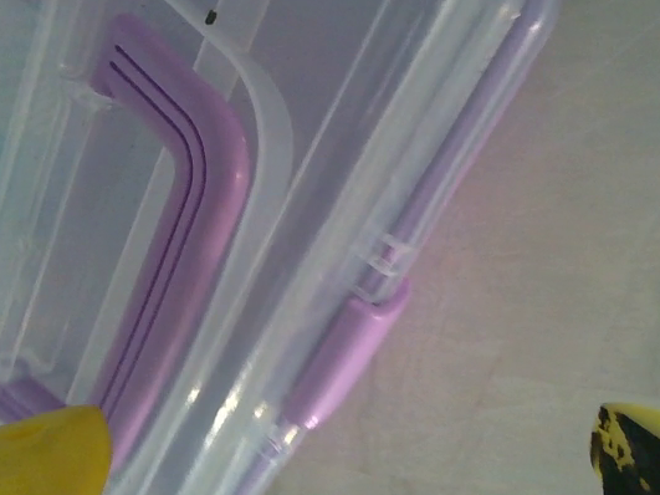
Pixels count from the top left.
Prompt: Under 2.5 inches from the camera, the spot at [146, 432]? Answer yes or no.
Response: no

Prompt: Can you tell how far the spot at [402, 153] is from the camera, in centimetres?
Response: Close to 13.4 centimetres.

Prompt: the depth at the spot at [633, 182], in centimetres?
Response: Its depth is about 18.2 centimetres.

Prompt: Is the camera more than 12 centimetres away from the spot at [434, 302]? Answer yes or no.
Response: yes

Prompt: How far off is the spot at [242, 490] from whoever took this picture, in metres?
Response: It's roughly 0.183 metres from the lens.

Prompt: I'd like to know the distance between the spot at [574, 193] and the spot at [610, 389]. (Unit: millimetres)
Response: About 81 millimetres, straight-line.

